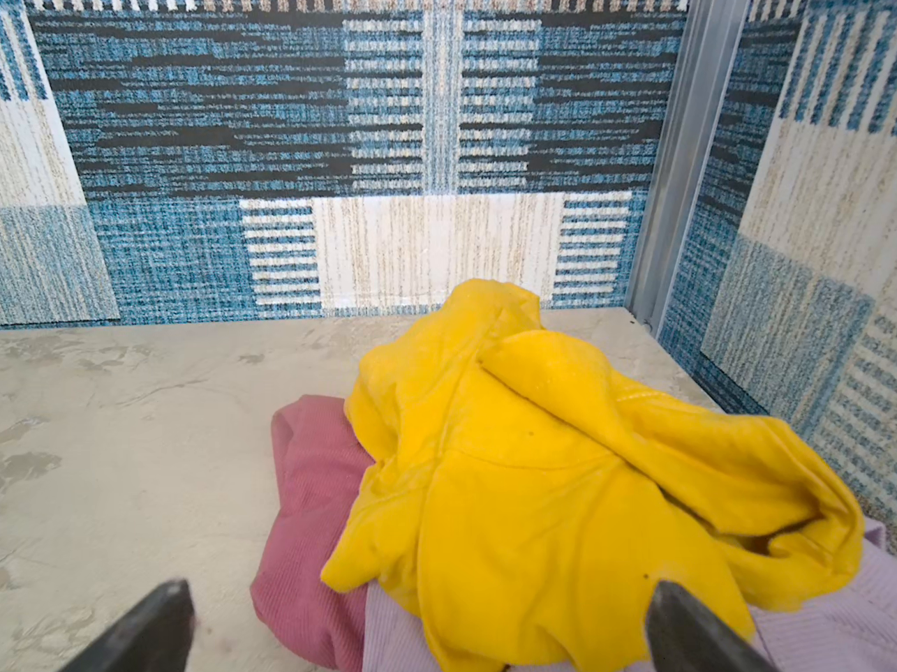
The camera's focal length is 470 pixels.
Would the centre of the photo get closer to the cloth near column 313, row 619 if the cloth near column 313, row 619 were nudged slightly rightward?

Yes

Should someone behind the camera, looking the same way, grab the cloth near column 313, row 619 with their right or left hand to avoid reaching across their body?

Left

